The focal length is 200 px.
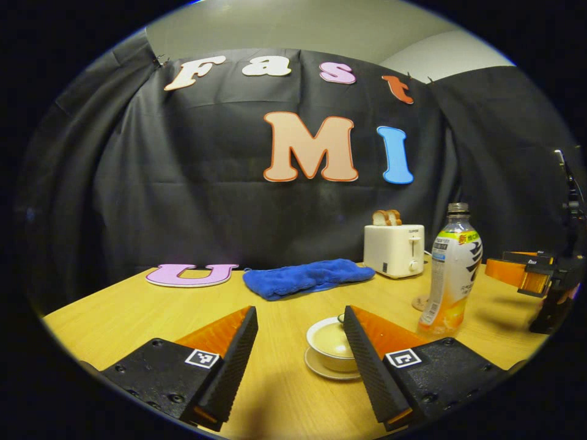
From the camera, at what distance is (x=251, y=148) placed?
814 millimetres

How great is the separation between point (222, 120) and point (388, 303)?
1.032m

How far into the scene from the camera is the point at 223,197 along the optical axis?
0.793 metres

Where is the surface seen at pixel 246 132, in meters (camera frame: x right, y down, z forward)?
(-0.224, -0.459, 0.811)

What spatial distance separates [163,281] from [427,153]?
1.513 m

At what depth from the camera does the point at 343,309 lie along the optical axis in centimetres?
35.1

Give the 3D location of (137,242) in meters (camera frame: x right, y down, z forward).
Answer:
(-0.712, 0.113, 0.682)

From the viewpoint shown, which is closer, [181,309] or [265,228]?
[181,309]

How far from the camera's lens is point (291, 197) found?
2.751ft

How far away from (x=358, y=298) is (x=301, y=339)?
207 millimetres

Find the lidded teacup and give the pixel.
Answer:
(330, 343)

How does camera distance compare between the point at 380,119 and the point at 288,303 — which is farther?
the point at 380,119

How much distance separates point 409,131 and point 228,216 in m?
1.203

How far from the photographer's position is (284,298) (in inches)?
17.05

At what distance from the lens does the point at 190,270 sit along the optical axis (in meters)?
0.686

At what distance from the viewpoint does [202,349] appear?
0.074 meters

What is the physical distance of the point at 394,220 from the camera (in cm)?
60.1

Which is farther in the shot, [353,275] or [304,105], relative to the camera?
[304,105]
